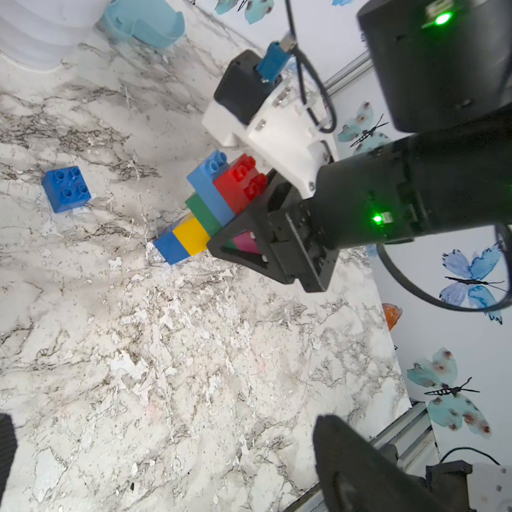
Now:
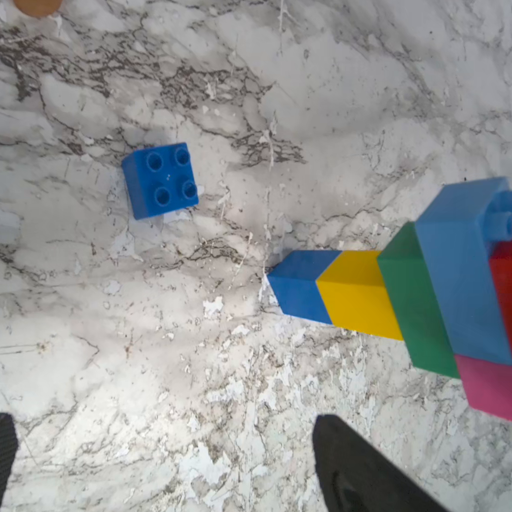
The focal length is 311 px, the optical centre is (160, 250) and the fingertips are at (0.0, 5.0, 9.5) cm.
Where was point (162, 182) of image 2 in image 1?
[66, 185]
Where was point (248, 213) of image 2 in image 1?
[128, 207]
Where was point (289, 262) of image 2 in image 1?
[162, 233]
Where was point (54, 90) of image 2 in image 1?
out of view
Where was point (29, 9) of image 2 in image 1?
out of view
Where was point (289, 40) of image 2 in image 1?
[135, 112]
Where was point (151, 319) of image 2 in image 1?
[75, 271]
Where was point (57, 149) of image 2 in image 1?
[1, 177]
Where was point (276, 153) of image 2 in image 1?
[140, 172]
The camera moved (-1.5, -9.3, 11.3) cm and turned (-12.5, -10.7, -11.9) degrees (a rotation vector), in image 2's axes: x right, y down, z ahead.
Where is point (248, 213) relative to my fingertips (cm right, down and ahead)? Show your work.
Match in image 1: (128, 207)
Lens distortion: small
With the camera's turn undone = (128, 207) rotated by (12.5, 10.7, 11.9) degrees = (203, 135)
Parallax in y = 135 - 213 = -78 px
Pixels from centre = 135 - 250 = -115 px
Depth = (focal length * move down - pixels from centre * move ahead) / parallax = (311 * (-9.3) - (-115) * 11.3) / (-78) = (-2892.3 - (-1299.5)) / (-78) = -1592.8 / (-78) = 20.4 cm
Right of the camera = (x - centre x) * depth / focal length = (248 - 160) * 20.4 / 311 = 5.8 cm
Down from the camera = (y - centre y) * depth / focal length = (213 - 250) * 20.4 / 311 = -2.4 cm
From the fingertips = (right, down, depth) - fingertips = (5.8, -2.4, 20.4) - (0.0, 5.0, 9.5) = (5.8, -7.4, 10.9) cm
Is that point where the fingertips would close? no
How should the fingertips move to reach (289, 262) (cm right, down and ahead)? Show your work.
Match in image 1: (162, 233)
Lens distortion: small
With the camera's turn undone = (162, 233) rotated by (12.5, 10.7, 11.9) degrees = (233, 169)
Parallax in y = 169 - 262 = -93 px
Pixels from centre = 169 - 250 = -81 px
Depth = (focal length * move down - pixels from centre * move ahead) / parallax = (311 * (-9.3) - (-81) * 11.3) / (-93) = (-2892.3 - (-915.3)) / (-93) = -1977 / (-93) = 21.3 cm
Right of the camera = (x - centre x) * depth / focal length = (289 - 160) * 21.3 / 311 = 8.8 cm
Down from the camera = (y - centre y) * depth / focal length = (262 - 250) * 21.3 / 311 = 0.8 cm
From the fingertips = (right, down, depth) - fingertips = (8.8, 0.8, 21.3) - (0.0, 5.0, 9.5) = (8.8, -4.2, 11.8) cm
Is that point where the fingertips would close? no
